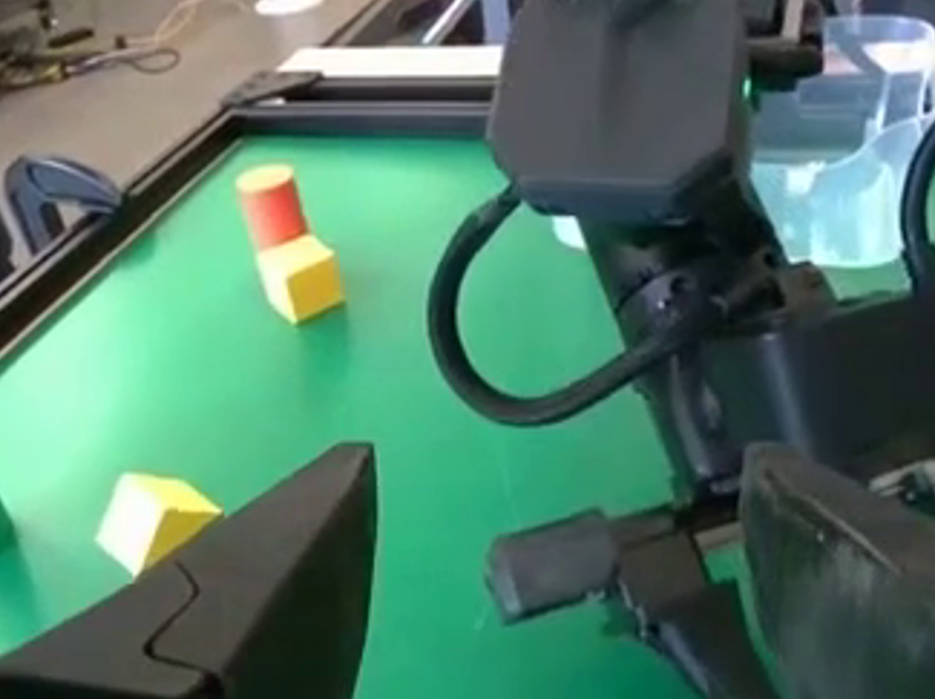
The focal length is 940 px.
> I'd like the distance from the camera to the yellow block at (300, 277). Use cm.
46.3
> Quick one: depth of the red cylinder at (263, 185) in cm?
47.1
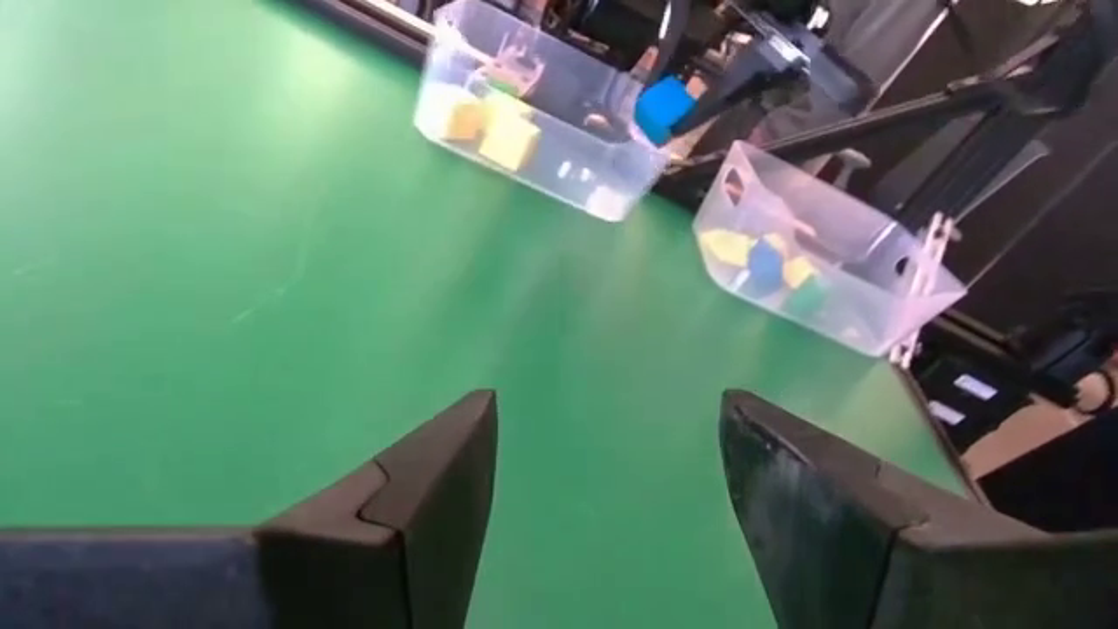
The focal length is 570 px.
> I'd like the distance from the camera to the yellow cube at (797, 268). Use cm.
42.9
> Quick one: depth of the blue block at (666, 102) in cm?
36.6
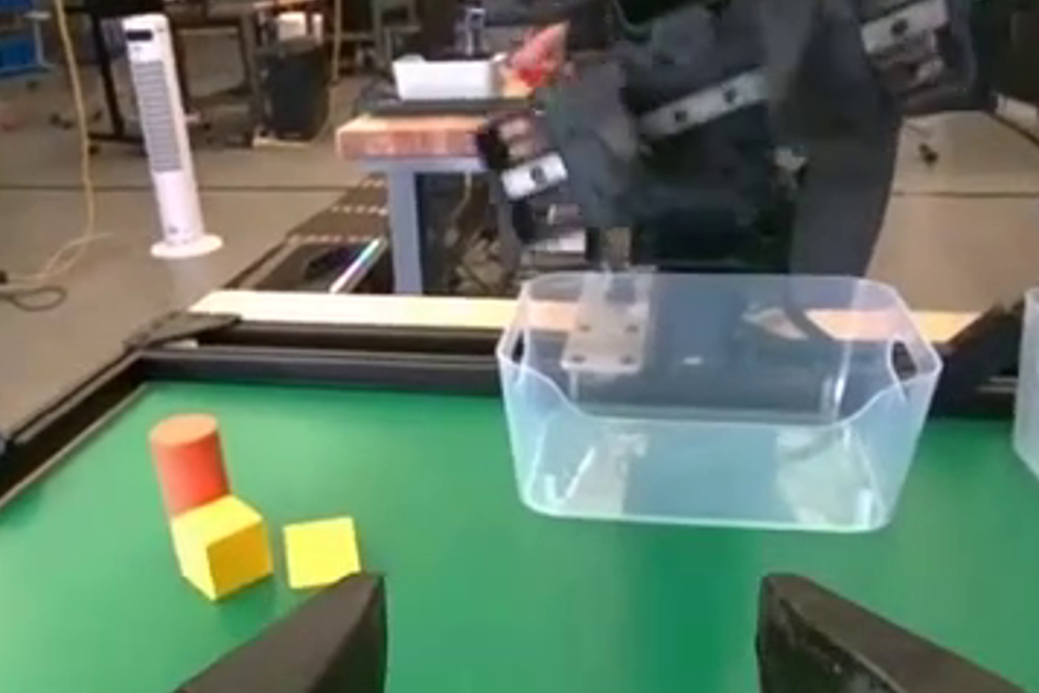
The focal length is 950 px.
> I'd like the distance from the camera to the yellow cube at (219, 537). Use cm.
39.8
